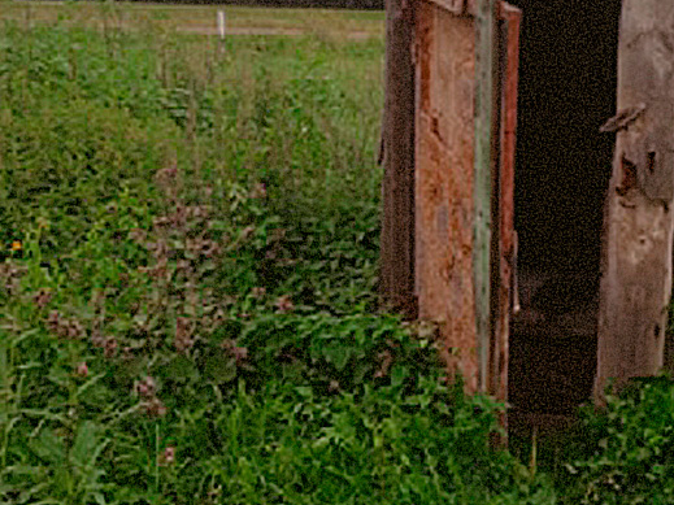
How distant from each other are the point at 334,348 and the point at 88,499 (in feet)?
4.87

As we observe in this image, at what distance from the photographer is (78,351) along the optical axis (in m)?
4.90

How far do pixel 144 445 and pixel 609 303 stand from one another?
2.29m

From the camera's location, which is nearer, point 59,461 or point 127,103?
point 59,461

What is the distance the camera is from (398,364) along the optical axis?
207 inches

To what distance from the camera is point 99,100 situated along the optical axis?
9552 millimetres

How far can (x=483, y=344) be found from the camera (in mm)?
5101

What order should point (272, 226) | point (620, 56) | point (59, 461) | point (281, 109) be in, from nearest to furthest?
1. point (59, 461)
2. point (620, 56)
3. point (272, 226)
4. point (281, 109)

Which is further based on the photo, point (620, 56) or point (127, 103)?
point (127, 103)

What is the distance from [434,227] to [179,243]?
128 centimetres

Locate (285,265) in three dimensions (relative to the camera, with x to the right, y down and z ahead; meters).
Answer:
(-0.28, 0.07, 6.13)

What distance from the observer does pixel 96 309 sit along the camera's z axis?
209 inches

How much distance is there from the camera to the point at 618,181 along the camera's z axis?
16.9ft

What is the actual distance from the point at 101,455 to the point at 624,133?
2.71 metres

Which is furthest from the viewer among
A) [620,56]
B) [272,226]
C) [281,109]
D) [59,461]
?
[281,109]

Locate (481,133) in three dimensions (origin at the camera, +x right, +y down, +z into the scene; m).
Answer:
(0.65, -0.54, 4.89)

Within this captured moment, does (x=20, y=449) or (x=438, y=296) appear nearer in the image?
(x=20, y=449)

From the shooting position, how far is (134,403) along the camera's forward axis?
4891 mm

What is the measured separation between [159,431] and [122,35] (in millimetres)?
8636

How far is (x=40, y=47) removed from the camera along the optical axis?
10.8m

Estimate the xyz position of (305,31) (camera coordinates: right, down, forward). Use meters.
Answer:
(-0.53, -3.80, 18.84)

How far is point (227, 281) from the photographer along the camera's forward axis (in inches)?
231

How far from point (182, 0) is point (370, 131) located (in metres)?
34.4
